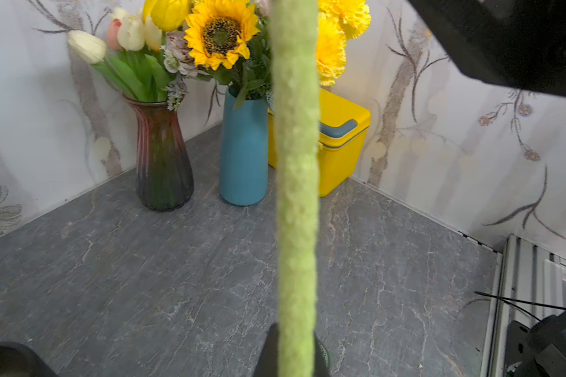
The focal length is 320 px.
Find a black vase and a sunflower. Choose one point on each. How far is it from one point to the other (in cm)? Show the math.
Black vase: at (0, 372), depth ≈ 20.6 cm
Sunflower: at (221, 21), depth ≈ 40.1 cm
Gap across the image ≈ 31.2 cm
Depth gap = 40.1 - 20.6 = 19.5 cm
Distance = √(gap across the image² + depth gap²) = √(31.2² + 19.5²) = 36.8 cm
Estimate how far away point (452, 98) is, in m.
0.628
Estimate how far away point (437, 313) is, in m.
0.502
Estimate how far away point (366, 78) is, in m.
0.705
